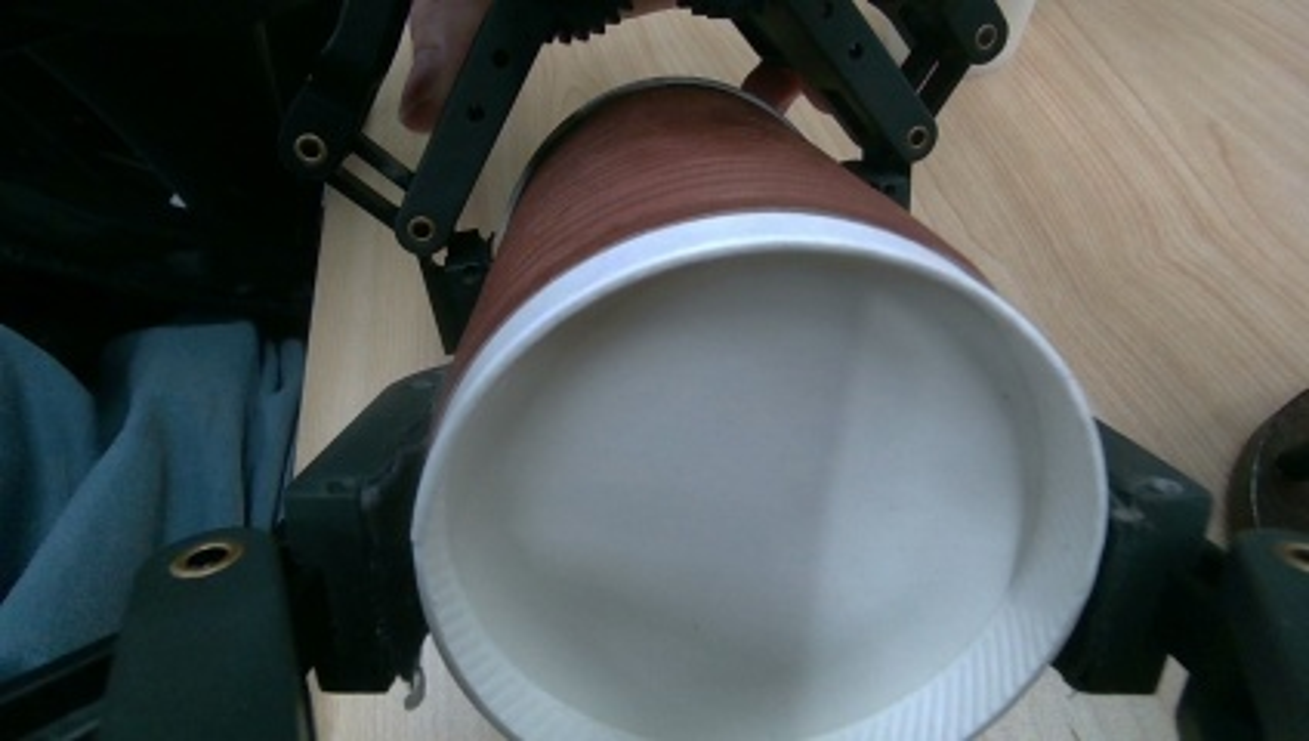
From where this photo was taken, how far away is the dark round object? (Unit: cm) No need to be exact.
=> 16
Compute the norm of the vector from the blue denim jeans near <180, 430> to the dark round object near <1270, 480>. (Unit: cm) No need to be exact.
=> 31
